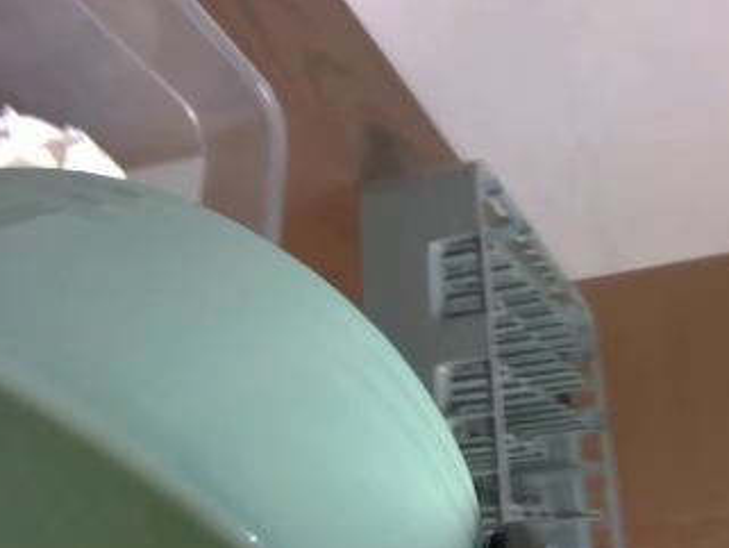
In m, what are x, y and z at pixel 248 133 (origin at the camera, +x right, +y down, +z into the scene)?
(-0.044, -0.056, 0.305)

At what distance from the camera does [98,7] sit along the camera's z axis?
0.882ft

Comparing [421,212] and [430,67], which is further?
[430,67]

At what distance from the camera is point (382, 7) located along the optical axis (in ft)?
2.155

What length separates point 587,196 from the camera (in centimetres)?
96.2

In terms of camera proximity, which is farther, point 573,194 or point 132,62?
point 573,194

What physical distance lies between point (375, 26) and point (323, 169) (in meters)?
0.195

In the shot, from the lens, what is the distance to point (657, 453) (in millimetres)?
1067

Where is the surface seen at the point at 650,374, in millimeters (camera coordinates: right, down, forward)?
(453, 158, 1112)

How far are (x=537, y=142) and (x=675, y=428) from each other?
52.6 centimetres

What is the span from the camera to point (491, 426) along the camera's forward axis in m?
0.496

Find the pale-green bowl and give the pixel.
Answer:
(87, 412)

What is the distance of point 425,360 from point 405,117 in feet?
0.970

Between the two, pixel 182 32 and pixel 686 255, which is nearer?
pixel 182 32

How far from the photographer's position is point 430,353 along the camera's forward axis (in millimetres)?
531

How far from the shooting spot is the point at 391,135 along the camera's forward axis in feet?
2.270

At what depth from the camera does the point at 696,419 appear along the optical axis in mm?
1056

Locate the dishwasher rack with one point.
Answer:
[507, 380]

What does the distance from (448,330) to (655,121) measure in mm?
436
